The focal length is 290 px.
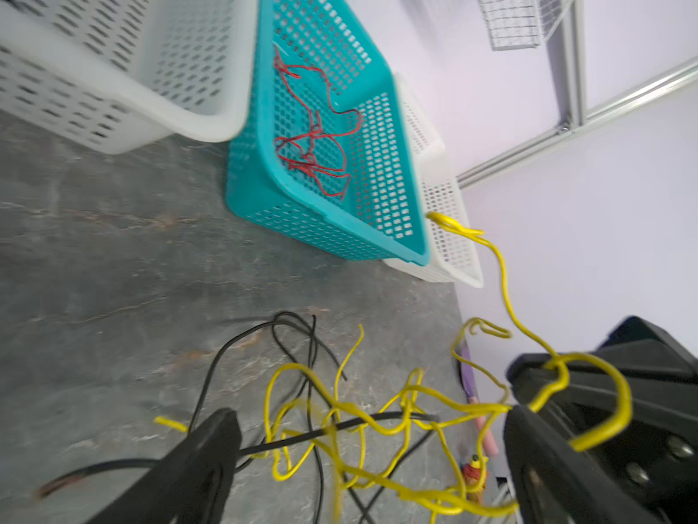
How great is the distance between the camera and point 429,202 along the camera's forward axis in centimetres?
67.3

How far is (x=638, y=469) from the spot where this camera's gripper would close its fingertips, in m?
0.128

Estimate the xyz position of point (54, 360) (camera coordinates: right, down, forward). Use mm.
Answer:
(-162, 51, 173)

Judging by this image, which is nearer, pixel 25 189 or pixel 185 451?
pixel 185 451

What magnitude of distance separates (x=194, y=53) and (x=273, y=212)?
12.3 cm

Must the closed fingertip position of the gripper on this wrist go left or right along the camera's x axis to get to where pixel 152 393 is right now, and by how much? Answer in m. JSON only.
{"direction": "left", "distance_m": 0.133}

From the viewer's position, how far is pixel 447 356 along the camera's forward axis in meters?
0.596

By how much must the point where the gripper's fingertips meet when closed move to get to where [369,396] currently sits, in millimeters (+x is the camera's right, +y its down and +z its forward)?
(22, 107, 275)

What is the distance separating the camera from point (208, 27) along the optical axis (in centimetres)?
23.1

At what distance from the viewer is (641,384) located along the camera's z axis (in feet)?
0.387

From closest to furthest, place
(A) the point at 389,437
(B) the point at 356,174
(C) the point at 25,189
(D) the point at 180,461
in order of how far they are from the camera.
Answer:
1. (D) the point at 180,461
2. (C) the point at 25,189
3. (A) the point at 389,437
4. (B) the point at 356,174

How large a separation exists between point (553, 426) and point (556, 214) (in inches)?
29.73

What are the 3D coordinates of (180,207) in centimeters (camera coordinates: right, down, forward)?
(-13.9, -4.3, 25.3)

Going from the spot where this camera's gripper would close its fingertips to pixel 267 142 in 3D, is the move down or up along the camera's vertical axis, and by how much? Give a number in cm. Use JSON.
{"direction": "up", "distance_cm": 12.4}

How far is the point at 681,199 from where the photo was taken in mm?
574

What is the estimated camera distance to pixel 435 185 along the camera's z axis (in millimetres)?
677

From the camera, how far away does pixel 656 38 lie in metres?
0.537

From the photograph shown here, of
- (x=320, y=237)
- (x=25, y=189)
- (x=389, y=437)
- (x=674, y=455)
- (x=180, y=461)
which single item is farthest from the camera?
(x=389, y=437)

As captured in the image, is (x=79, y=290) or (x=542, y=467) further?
(x=79, y=290)

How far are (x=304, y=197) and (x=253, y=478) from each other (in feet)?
0.675

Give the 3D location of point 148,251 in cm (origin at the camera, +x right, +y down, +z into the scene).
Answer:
(-14.6, -0.7, 22.5)

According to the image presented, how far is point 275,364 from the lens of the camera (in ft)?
0.916

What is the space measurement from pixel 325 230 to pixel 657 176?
2.567ft

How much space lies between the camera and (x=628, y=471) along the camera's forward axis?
0.404ft

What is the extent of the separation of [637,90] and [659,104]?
58 mm

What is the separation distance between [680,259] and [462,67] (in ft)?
1.880

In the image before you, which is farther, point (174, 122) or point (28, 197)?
point (28, 197)
